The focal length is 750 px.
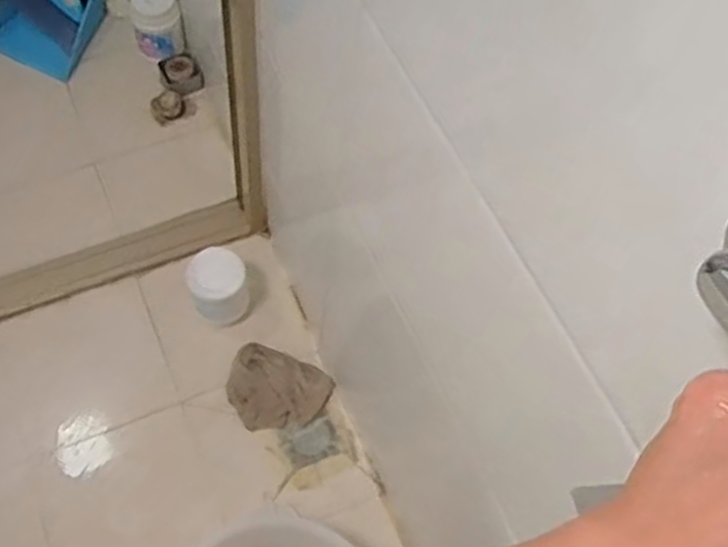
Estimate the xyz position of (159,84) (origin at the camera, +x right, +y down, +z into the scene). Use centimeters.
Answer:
(-46.8, -43.0, 170.0)

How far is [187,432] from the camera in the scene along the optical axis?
1.350 metres

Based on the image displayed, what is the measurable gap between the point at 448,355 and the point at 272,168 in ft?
1.496

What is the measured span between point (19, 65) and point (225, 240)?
669mm

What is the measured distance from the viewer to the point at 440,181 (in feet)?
4.101

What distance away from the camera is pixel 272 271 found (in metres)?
1.512

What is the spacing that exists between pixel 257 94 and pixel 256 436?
601mm

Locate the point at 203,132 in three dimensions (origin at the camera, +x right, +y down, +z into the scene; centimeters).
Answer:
(-36.6, -31.7, 169.2)

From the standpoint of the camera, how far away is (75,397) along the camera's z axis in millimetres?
1370

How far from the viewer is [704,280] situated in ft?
1.195

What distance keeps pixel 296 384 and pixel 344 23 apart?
24.91 inches

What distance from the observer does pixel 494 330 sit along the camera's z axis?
4.105 ft

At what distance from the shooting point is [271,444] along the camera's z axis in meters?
1.349

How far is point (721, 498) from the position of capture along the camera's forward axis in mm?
235

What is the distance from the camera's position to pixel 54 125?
1629 millimetres

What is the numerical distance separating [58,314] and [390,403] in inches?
26.09

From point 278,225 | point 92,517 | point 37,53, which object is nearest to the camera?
point 92,517

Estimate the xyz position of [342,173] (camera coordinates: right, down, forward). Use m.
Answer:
(-0.041, -0.176, 1.339)

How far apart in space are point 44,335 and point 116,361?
0.151 meters

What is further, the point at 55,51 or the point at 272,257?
the point at 55,51

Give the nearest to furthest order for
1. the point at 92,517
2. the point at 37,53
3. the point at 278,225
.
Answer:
the point at 92,517 < the point at 278,225 < the point at 37,53

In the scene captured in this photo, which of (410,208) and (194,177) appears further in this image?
(194,177)
